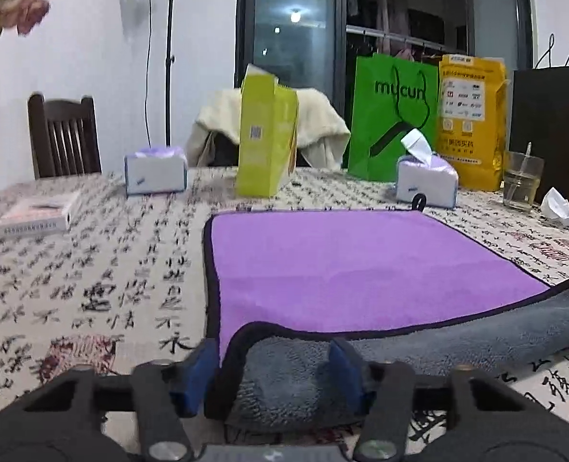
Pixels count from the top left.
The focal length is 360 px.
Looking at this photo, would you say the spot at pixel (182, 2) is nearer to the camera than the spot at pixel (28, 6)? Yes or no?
no

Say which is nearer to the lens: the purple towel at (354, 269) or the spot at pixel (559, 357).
spot at pixel (559, 357)

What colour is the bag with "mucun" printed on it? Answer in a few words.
Bright green

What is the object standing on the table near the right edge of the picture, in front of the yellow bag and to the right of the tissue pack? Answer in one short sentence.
It is a clear drinking glass.

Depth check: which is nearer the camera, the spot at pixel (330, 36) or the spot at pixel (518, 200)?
spot at pixel (518, 200)

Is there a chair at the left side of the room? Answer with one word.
Yes

